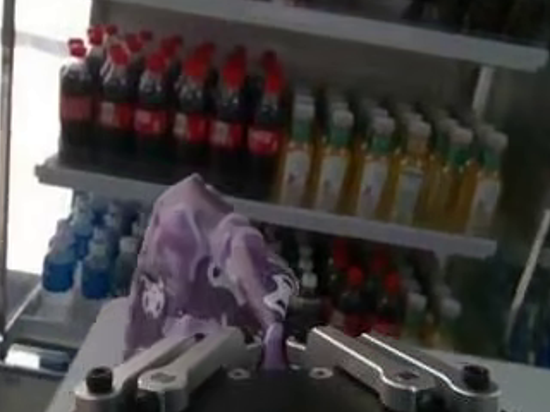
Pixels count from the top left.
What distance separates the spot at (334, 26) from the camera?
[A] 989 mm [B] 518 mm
A
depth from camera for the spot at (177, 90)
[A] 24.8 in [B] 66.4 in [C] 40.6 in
C
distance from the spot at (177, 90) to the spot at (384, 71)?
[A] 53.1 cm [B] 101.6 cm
A
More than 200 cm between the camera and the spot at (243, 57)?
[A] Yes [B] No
B
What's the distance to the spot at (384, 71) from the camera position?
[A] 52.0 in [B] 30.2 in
A
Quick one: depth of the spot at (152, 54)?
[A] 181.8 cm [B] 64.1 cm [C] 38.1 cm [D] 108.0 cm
D
